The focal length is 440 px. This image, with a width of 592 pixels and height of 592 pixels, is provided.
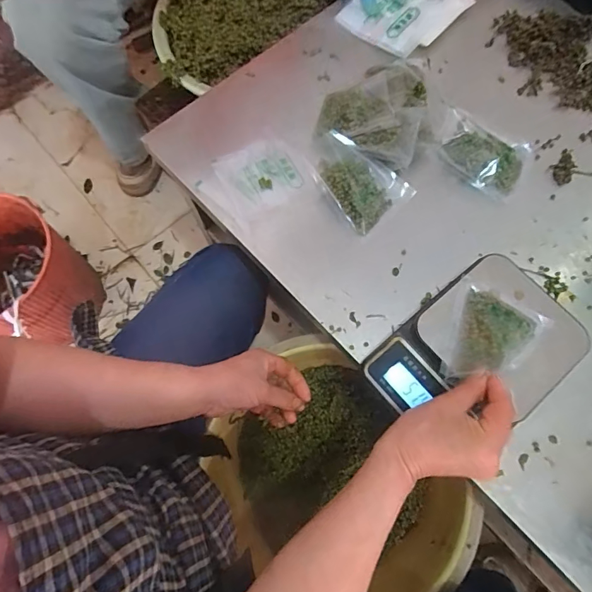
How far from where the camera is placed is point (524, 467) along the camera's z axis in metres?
0.47

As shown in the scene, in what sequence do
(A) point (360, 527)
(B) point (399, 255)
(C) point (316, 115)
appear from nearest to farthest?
(A) point (360, 527)
(B) point (399, 255)
(C) point (316, 115)

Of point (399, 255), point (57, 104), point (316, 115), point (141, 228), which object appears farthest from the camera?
point (57, 104)

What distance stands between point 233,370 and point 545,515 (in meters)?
0.36

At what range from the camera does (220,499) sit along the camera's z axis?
472 mm

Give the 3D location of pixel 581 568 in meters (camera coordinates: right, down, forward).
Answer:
(0.292, 0.278, 0.445)

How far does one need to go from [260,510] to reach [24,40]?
2.776ft

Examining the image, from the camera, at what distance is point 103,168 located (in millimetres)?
1156

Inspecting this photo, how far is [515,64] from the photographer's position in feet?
2.18

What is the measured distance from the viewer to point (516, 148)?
60.6 centimetres

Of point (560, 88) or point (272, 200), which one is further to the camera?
point (560, 88)

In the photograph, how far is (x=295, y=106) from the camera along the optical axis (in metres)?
0.64

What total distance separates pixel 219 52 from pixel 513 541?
91.5 cm

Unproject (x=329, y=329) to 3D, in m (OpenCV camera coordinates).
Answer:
(0.040, 0.041, 0.523)

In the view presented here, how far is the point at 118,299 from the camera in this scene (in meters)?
1.04

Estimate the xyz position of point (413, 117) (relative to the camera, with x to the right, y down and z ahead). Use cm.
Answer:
(15.2, -23.2, 56.7)

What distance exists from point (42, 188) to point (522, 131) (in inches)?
44.69

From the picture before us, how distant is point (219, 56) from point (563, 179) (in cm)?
57.0

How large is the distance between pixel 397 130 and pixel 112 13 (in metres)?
0.57

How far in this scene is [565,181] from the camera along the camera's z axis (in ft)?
1.96

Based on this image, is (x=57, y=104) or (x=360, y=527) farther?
(x=57, y=104)

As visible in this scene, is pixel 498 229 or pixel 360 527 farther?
pixel 498 229

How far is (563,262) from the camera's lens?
55.8 centimetres
